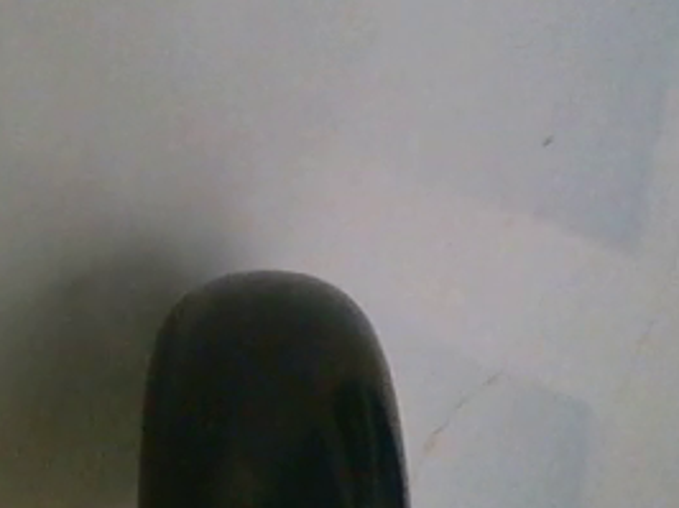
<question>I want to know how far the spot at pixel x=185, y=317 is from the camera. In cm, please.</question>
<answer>7.8 centimetres.</answer>
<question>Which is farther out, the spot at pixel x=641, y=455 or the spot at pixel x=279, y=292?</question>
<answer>The spot at pixel x=641, y=455.</answer>
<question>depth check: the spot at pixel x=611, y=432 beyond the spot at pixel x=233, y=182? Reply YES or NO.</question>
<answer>YES.</answer>
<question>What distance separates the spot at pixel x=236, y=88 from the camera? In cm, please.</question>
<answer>9.6 centimetres.</answer>
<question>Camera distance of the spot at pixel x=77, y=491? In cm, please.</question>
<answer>9.6 centimetres.</answer>
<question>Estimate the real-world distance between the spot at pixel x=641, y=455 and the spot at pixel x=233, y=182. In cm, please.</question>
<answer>23.0 centimetres.</answer>
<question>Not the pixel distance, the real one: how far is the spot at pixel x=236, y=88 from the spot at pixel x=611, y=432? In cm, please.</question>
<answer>19.3 centimetres.</answer>
